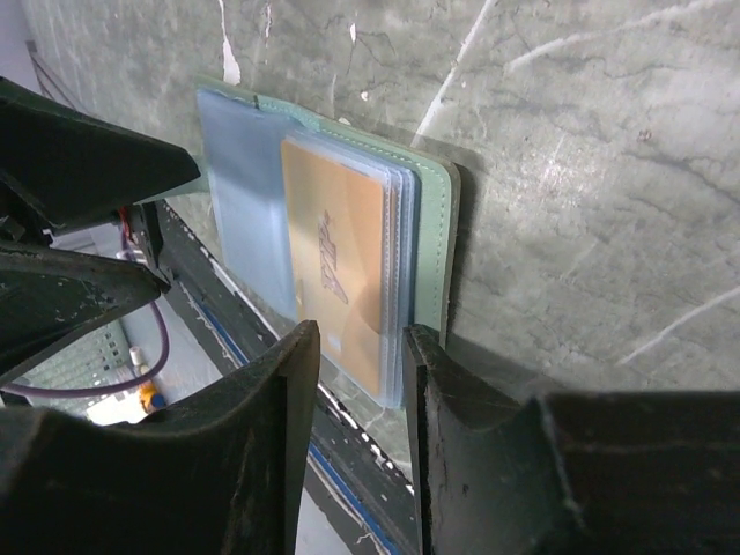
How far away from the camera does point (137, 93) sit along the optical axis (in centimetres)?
30.5

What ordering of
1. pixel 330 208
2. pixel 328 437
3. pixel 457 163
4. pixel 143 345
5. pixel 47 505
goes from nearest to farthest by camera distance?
pixel 47 505, pixel 457 163, pixel 330 208, pixel 328 437, pixel 143 345

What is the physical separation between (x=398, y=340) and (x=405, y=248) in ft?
0.115

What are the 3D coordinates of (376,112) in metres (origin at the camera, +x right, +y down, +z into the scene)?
(-0.001, -0.048, 0.136)

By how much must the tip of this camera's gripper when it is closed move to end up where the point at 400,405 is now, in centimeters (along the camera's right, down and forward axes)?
(1.1, 3.2, 2.0)

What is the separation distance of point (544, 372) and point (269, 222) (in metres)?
0.126

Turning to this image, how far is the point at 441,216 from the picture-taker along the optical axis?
122mm

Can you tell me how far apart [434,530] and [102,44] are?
386 millimetres

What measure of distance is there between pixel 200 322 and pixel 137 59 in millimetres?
188

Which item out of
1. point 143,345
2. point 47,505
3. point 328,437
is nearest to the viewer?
point 47,505

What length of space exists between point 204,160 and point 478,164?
162mm

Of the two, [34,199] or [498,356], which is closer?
[498,356]

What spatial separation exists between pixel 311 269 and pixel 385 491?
121mm

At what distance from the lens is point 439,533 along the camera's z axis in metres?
0.079

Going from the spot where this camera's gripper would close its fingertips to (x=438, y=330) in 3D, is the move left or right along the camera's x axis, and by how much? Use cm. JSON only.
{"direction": "right", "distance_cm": 2.2}

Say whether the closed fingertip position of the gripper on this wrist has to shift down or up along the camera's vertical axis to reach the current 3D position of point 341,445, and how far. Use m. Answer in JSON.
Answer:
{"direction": "down", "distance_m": 0.074}

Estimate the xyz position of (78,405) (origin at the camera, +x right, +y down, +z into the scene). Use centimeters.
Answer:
(-54.7, 23.9, 81.9)

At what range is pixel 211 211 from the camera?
27.2 centimetres

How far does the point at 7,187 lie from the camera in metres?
0.194

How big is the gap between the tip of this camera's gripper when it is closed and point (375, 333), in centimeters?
0.5

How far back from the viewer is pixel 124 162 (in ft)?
0.621

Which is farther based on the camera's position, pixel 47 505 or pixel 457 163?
pixel 457 163

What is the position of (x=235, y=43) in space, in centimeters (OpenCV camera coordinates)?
(-5.8, -9.4, 18.4)

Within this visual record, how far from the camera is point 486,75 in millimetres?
104

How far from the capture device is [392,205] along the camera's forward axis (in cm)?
12.5

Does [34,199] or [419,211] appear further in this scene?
[34,199]

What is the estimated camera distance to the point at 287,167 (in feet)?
0.526
